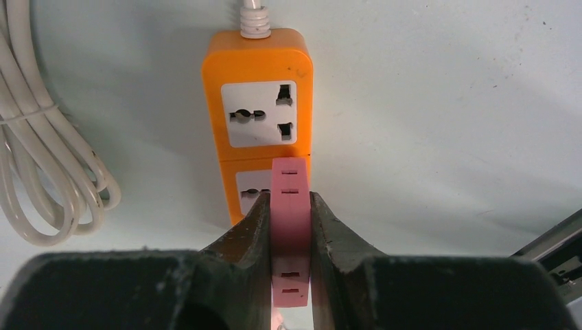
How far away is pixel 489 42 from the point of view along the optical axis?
160 millimetres

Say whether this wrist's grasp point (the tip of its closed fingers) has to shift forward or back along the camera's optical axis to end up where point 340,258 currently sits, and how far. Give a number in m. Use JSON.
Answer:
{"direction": "back", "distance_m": 0.078}

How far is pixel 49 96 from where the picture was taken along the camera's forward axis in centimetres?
14.7

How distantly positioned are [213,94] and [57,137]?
93 millimetres

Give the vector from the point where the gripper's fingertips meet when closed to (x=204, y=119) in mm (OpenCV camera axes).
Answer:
(-52, -45, 24)

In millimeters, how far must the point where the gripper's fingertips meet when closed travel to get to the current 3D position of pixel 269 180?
23

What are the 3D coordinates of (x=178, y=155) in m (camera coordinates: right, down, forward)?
(-0.073, -0.007, 0.187)

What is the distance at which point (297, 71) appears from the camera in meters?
0.129

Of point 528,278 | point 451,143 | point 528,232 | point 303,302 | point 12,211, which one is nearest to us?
point 528,278

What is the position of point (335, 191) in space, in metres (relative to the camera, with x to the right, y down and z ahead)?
(0.031, 0.018, 0.217)

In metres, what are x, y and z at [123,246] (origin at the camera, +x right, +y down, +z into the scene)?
(-0.137, 0.064, 0.235)

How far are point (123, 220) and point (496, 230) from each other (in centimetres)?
31.3

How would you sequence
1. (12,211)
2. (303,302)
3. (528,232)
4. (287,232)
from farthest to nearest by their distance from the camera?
(528,232), (12,211), (303,302), (287,232)

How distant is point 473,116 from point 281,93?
0.131 m

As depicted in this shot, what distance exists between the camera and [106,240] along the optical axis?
0.230 metres

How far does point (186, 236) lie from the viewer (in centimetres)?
23.4

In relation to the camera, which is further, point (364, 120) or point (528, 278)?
point (364, 120)

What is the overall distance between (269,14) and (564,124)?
20.8 cm

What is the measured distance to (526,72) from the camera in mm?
172

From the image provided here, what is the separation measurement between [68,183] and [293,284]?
0.138 metres

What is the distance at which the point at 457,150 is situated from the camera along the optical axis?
0.667ft

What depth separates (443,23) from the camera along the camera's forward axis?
0.498 ft

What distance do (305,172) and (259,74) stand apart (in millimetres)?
48

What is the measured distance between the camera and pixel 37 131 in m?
0.146

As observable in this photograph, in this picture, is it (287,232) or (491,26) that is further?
(491,26)

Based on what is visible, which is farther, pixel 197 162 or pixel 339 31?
pixel 197 162

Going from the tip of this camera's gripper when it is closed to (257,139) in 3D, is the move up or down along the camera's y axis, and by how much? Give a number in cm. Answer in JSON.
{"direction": "up", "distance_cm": 3.0}
